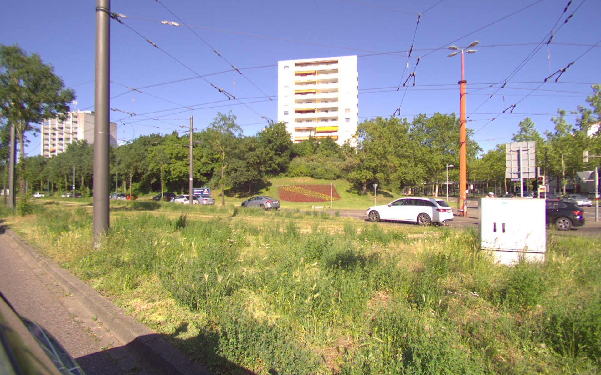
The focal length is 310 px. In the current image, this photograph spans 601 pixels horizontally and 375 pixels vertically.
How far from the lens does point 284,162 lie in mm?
52616

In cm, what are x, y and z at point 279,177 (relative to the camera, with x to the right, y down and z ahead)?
(-286, -150, 5411)

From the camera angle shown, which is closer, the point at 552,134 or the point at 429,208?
the point at 429,208

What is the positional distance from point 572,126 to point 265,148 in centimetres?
4577

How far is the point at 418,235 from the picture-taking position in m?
11.3

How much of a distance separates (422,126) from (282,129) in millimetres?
38261

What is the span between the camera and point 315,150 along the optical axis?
210 ft

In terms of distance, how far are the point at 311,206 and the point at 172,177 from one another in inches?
997

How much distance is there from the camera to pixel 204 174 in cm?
6116

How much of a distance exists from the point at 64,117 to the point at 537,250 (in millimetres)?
19840

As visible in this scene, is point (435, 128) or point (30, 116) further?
point (435, 128)

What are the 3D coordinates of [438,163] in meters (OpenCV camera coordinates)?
(30.67, -4.75, 67.37)

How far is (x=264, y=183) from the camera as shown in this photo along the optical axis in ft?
154

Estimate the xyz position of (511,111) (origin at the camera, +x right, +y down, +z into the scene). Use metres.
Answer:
(10.13, -3.46, 14.70)

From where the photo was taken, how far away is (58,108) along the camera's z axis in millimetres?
15281

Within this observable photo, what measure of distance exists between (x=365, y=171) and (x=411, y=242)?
35558 millimetres

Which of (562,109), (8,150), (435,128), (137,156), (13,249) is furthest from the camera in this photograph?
(435,128)

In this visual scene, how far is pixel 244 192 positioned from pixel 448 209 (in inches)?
1499

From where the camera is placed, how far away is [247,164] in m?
45.9

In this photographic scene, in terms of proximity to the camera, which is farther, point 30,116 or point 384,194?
point 384,194

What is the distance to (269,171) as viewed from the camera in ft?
179

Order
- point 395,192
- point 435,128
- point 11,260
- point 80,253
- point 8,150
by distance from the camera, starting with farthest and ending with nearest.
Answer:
point 435,128 → point 395,192 → point 8,150 → point 11,260 → point 80,253

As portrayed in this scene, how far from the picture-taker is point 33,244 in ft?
27.1
